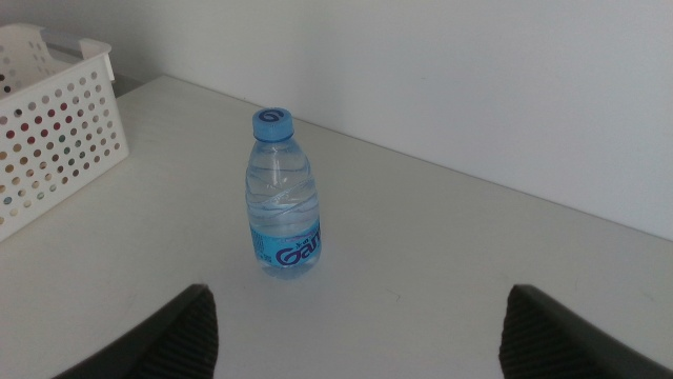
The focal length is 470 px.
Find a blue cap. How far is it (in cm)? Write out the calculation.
Position in the image: (271, 120)
Endpoints: (254, 126), (291, 123)
Apparent size = sqrt((291 - 254)**2 + (126 - 123)**2) = 37 px
Physical size ~ 2.9 cm
Depth = focal length * physical size / apparent size = 470 * 2.9 / 37 = 36.8 cm
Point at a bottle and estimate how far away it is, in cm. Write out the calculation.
Position in the image: (281, 194)
Endpoints: (246, 196), (316, 189)
Apparent size = sqrt((316 - 246)**2 + (196 - 189)**2) = 70 px
Physical size ~ 6.0 cm
Depth = focal length * physical size / apparent size = 470 * 6.0 / 70 = 40.3 cm
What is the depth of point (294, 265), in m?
0.44
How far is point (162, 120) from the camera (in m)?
0.70
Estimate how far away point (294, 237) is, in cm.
41.6
